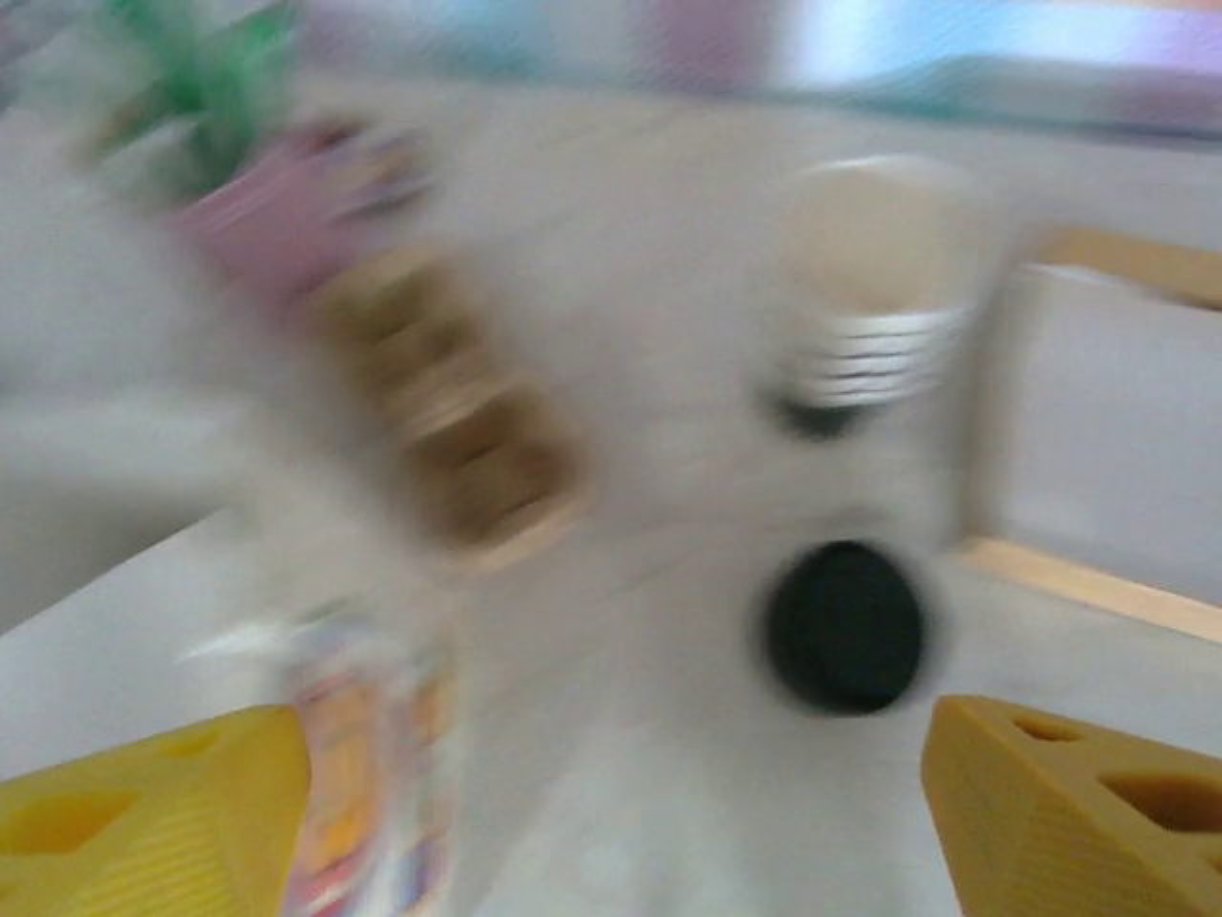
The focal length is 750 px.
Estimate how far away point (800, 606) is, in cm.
37.7
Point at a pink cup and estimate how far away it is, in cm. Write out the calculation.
Location: (264, 228)
Endpoints: (224, 266), (324, 196)
Size in the image = sqrt((324 - 224)^2 + (266 - 196)^2) = 122 px
Actual size ≈ 7.3 cm
Distance = focal length * actual size / size in the image = 750 * 7.3 / 122 = 44.9 cm
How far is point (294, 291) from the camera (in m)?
0.487
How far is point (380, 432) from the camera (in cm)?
51.5
